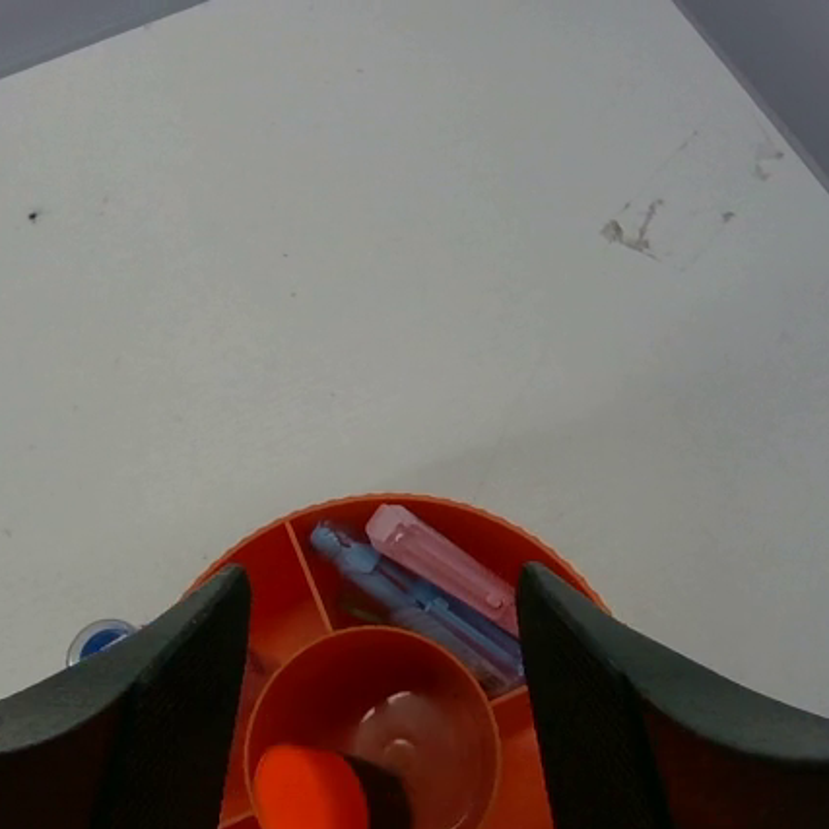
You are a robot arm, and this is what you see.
In image terms, is the orange cap left of the end effector? Yes or no?
=> yes
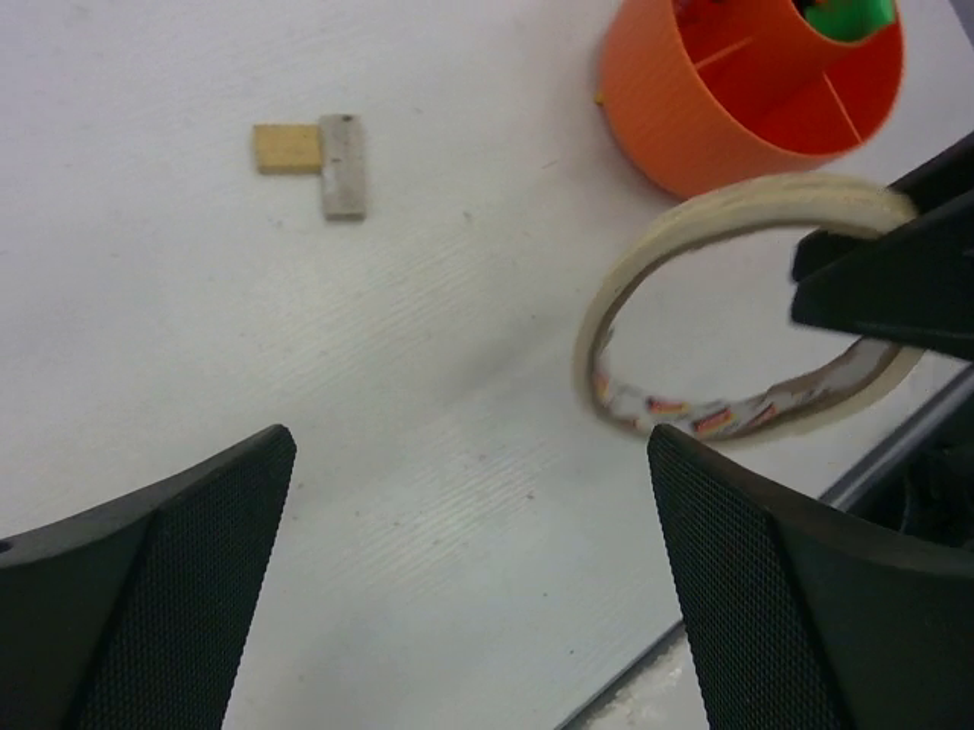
In image terms, is the small tan block located at x=289, y=148 left of the end effector? Yes or no?
=> yes
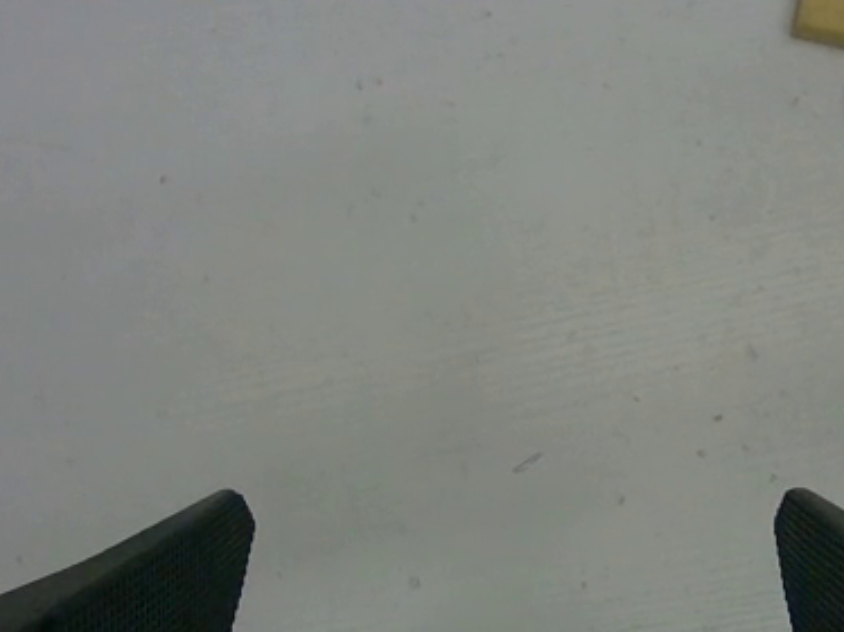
In image terms, is the tiny tan block located at x=840, y=12 left of the end effector? Yes or no?
=> no
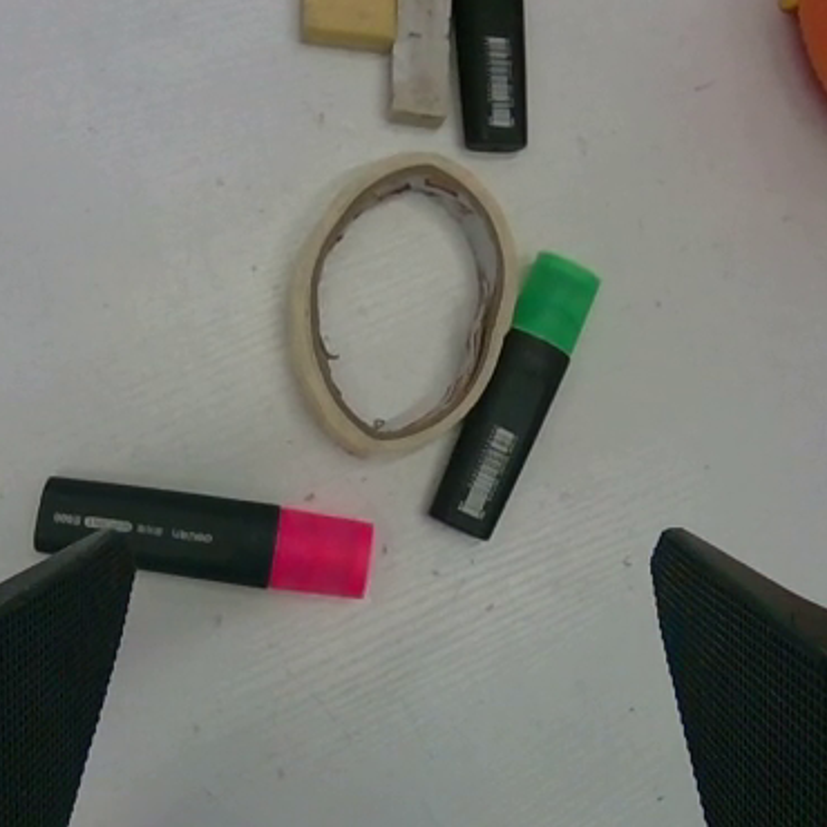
In image terms, is the tan block located at x=349, y=12 left of the end effector? Yes or no?
=> yes
